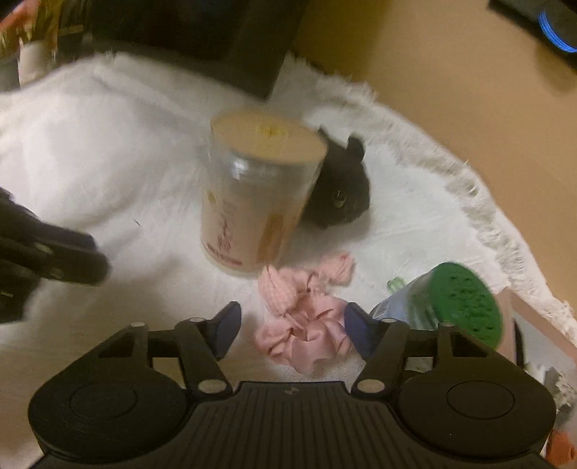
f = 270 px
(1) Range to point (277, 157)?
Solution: ~5.5 inches.
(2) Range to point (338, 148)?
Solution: ~8.2 inches.
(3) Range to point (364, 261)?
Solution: ~9.8 inches.
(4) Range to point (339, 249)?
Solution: ~9.9 inches.
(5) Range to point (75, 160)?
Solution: ~7.2 inches.
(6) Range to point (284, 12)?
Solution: ~7.2 inches.
